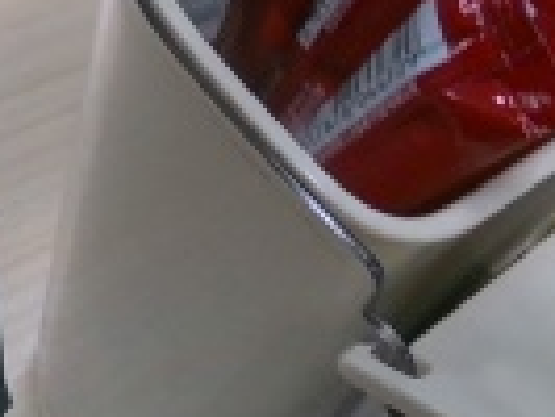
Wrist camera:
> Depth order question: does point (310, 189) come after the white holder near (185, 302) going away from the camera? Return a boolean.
False
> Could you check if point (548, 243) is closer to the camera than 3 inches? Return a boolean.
False
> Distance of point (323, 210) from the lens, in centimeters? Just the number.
10.6
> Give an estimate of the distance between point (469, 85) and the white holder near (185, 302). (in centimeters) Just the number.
5.5
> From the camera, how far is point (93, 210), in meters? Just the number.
0.155
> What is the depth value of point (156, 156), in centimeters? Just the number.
12.9
